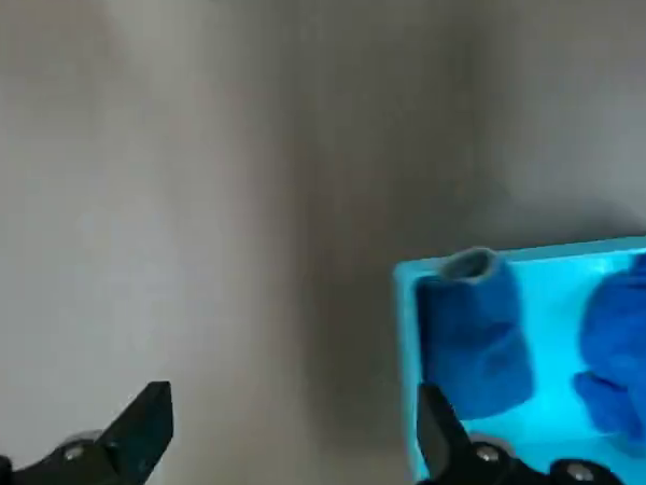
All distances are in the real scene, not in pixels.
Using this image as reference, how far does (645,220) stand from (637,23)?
0.19m

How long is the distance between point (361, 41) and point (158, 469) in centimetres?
49.5

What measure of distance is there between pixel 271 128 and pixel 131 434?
34.4 centimetres

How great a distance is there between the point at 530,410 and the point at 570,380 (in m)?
0.05

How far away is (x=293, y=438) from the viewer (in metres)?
0.45

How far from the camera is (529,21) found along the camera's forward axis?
0.41m

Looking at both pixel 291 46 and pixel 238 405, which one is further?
pixel 238 405

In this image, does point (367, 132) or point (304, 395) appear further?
point (304, 395)

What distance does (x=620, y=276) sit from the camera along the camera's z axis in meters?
0.41

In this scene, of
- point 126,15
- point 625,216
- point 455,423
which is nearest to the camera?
point 455,423

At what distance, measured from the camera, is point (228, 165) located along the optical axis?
41.5 cm

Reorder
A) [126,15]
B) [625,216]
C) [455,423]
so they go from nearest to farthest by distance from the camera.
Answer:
[455,423] → [126,15] → [625,216]

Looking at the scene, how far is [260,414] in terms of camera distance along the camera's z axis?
44.4 centimetres

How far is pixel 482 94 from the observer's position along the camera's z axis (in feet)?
1.36

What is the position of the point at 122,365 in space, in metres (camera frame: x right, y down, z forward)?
(-0.212, 0.130, 0.433)

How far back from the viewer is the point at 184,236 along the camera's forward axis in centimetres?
42.1

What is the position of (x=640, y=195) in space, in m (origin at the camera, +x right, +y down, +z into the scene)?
(0.327, -0.048, 0.431)

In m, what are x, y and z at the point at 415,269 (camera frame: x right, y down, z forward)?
(0.081, 0.024, 0.367)

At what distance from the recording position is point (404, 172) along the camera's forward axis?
42.1 centimetres

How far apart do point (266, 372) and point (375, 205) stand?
0.21 metres

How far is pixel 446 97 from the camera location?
1.360 feet

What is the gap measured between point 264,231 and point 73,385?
263mm

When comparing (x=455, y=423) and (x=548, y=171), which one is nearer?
(x=455, y=423)
